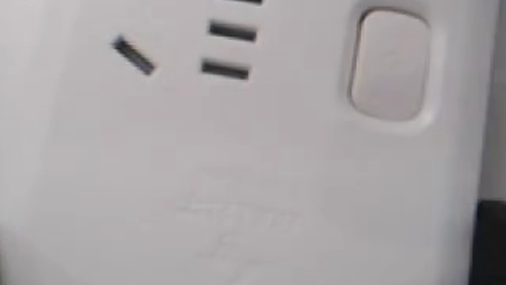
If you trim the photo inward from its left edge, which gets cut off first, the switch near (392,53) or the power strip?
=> The power strip
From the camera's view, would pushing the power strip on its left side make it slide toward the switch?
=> Yes
